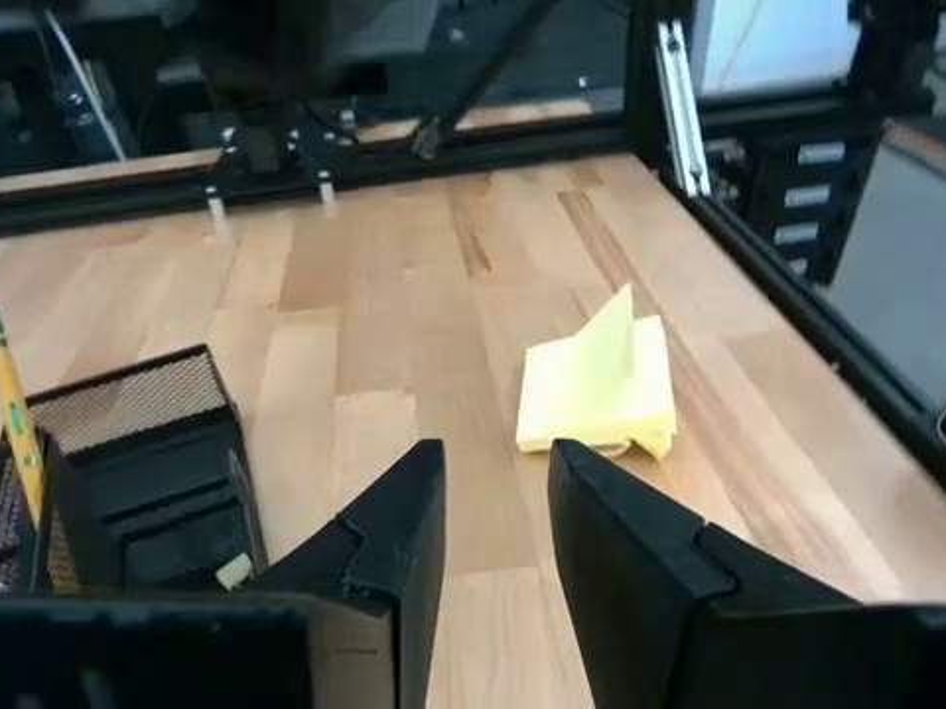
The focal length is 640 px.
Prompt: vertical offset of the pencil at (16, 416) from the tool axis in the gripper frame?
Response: down: 4 centimeters

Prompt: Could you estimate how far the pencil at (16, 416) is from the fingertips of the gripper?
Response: roughly 19 centimeters

